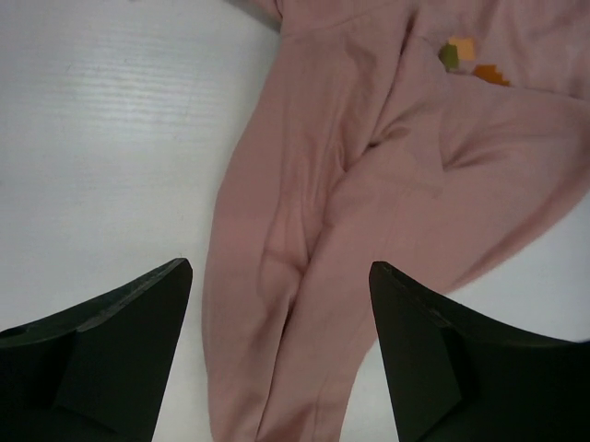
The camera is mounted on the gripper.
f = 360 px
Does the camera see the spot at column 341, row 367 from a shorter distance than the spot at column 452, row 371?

no

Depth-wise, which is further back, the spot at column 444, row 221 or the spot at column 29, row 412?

It would be the spot at column 444, row 221.

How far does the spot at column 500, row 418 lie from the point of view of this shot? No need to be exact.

Its depth is about 0.06 m.

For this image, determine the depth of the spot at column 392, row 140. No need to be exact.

I'd say 0.28 m.

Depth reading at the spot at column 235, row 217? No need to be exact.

It's about 0.26 m away.

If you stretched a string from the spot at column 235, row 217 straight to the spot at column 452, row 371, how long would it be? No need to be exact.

Looks like 0.21 m.

